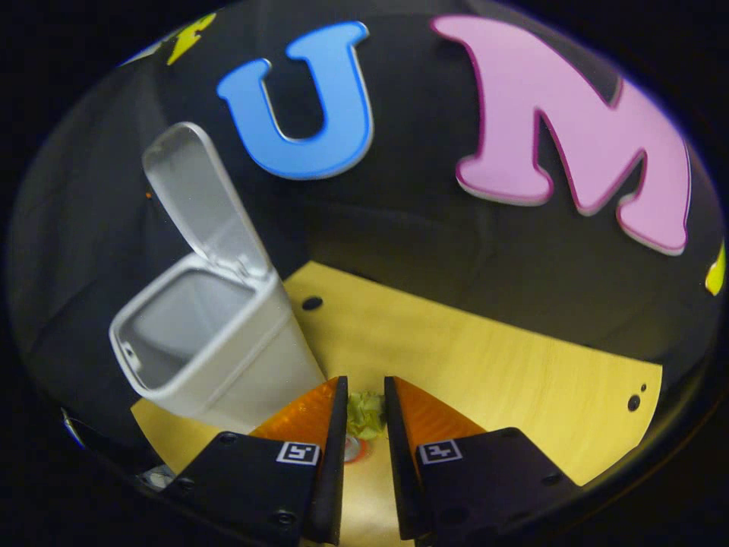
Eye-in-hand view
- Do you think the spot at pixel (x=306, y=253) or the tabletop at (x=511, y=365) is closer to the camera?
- the tabletop at (x=511, y=365)
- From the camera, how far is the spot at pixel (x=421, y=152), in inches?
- 11.0 inches
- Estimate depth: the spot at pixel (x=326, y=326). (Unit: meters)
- 0.499 meters
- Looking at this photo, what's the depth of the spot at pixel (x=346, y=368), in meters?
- 0.425 meters
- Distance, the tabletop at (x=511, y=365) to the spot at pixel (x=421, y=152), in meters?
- 0.440 meters
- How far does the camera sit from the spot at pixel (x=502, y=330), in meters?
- 0.431 meters
